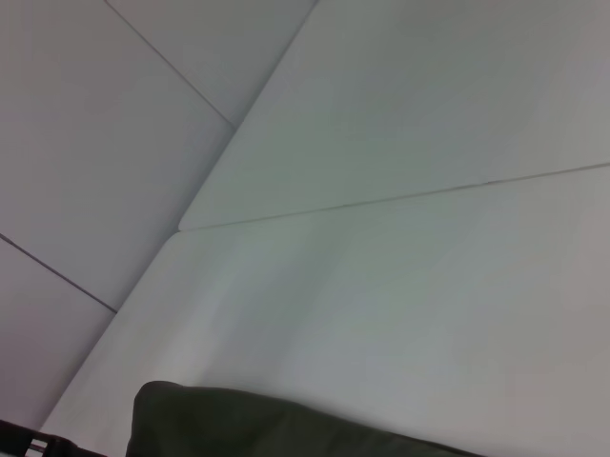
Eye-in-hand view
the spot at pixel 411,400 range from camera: 15.9 inches.
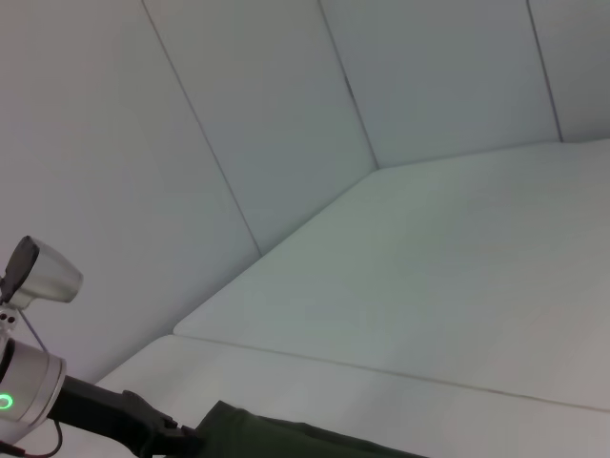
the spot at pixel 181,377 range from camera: 29.7 inches.
